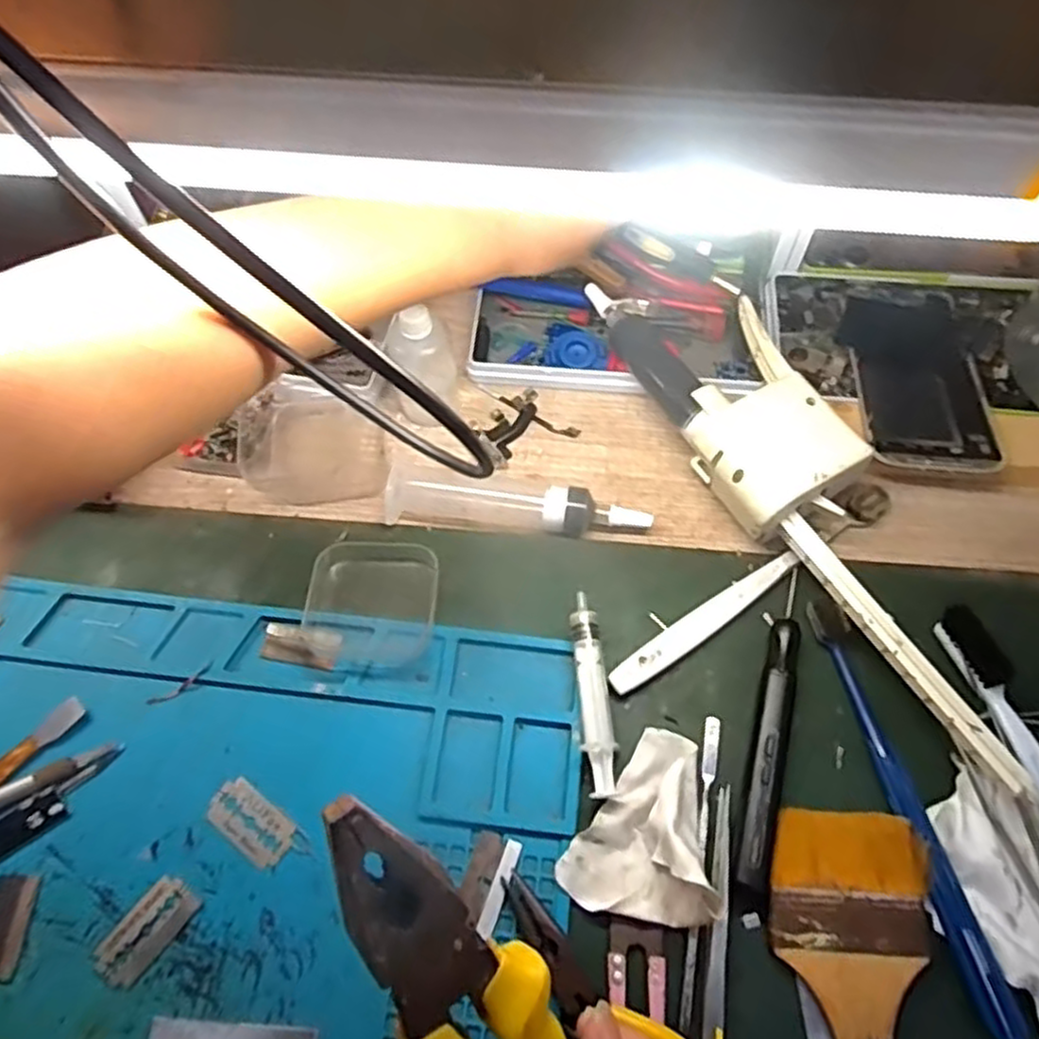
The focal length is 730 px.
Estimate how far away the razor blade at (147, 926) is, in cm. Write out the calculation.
Edges: (187, 886), (102, 979)
Actual size parallel to the image plane: about 5.2 cm
Size in pixels = sqrt((187 - 102)^2 + (979 - 886)^2) = 126 px
Distance = focal length * actual size / size in pixels = 730 * 5.2 / 126 = 30.1 cm
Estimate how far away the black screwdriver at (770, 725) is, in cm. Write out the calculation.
Edges: (796, 570), (748, 915)
Actual size parallel to the image plane: about 15.9 cm
Size in pixels = sqrt((796 - 748)^2 + (915 - 570)^2) = 348 px
Distance = focal length * actual size / size in pixels = 730 * 15.9 / 348 = 33.4 cm
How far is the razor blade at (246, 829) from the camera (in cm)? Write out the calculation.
Edges: (216, 791), (287, 854)
Actual size parallel to the image plane: about 4.2 cm
Size in pixels = sqrt((287 - 216)^2 + (854 - 791)^2) = 95 px
Distance = focal length * actual size / size in pixels = 730 * 4.2 / 95 = 32.3 cm
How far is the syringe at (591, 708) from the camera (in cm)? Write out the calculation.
Edges: (584, 594), (604, 799)
Actual size parallel to the image plane: about 9.6 cm
Size in pixels = sqrt((604 - 584)^2 + (799 - 594)^2) = 206 px
Distance = focal length * actual size / size in pixels = 730 * 9.6 / 206 = 34.0 cm
